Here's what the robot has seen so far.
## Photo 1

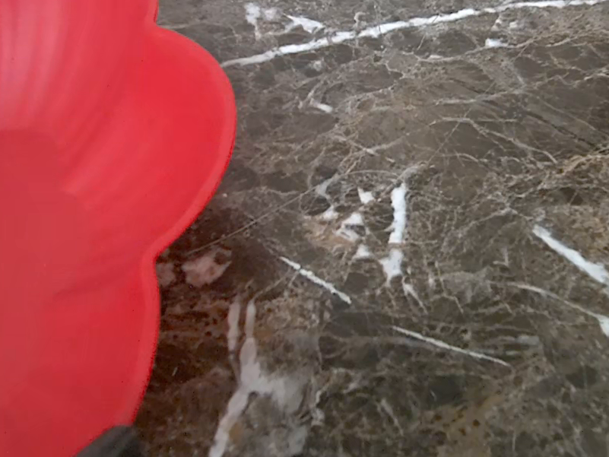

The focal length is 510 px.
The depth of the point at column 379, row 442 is 16.1 cm.
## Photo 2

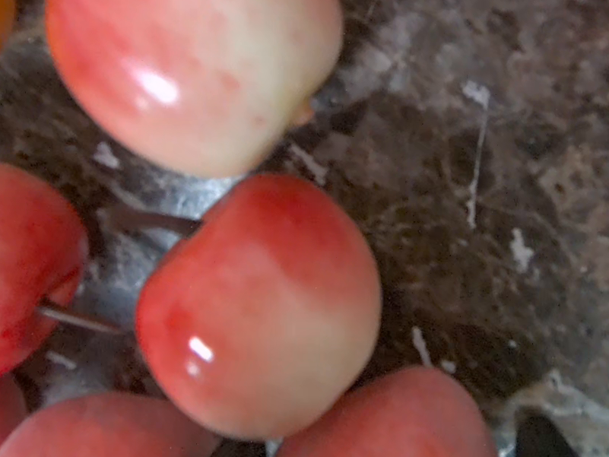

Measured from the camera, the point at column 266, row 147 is 6.6 cm away.
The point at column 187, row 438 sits 10.3 cm from the camera.
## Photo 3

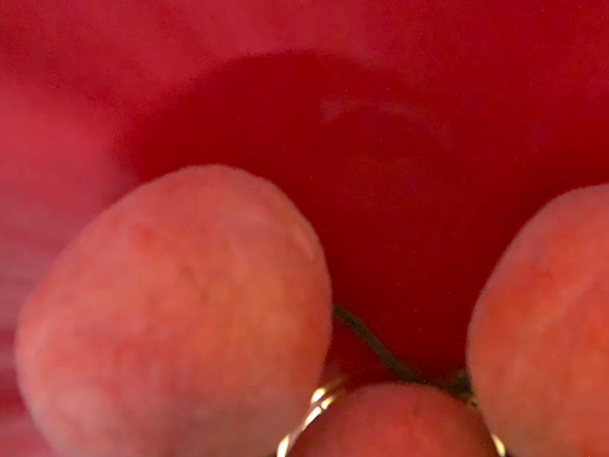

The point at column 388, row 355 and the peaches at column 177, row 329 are 4.6 cm apart.
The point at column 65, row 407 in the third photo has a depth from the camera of 6.9 cm.
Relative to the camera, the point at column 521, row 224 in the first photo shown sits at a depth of 19.0 cm.
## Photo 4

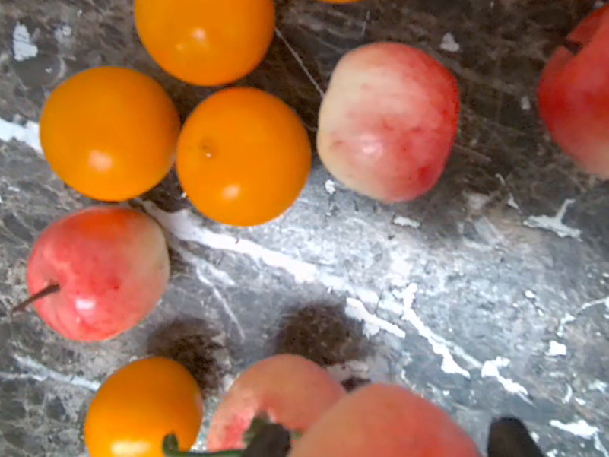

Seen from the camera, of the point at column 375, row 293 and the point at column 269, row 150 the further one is the point at column 375, row 293.
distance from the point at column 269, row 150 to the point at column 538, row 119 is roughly 7.0 cm
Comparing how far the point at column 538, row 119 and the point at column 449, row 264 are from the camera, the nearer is the point at column 538, row 119.
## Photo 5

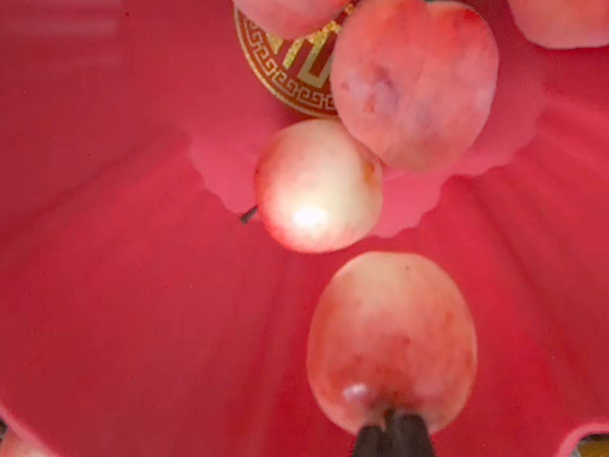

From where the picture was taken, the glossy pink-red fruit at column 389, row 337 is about 9.6 cm away.
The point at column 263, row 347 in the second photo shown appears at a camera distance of 6.9 cm.
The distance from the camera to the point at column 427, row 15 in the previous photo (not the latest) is 12.5 cm.
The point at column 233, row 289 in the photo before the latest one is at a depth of 17.4 cm.
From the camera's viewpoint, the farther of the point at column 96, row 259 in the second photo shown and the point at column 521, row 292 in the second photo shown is the point at column 96, row 259 in the second photo shown.
